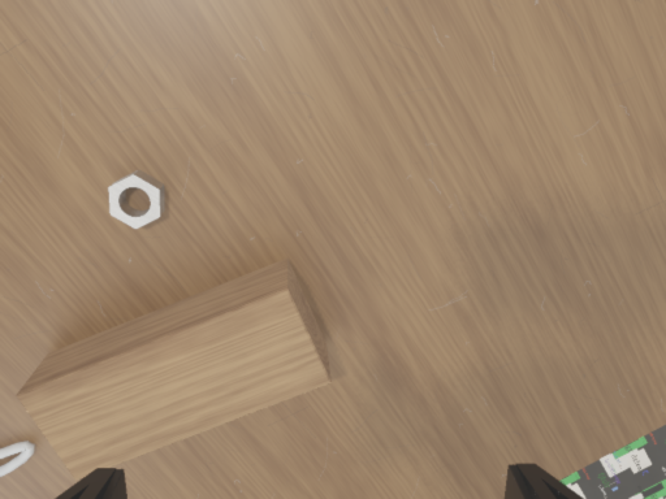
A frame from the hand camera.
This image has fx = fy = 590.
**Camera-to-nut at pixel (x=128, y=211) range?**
0.314 meters

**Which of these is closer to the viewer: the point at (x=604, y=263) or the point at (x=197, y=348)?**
The point at (x=197, y=348)

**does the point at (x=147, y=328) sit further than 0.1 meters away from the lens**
Yes

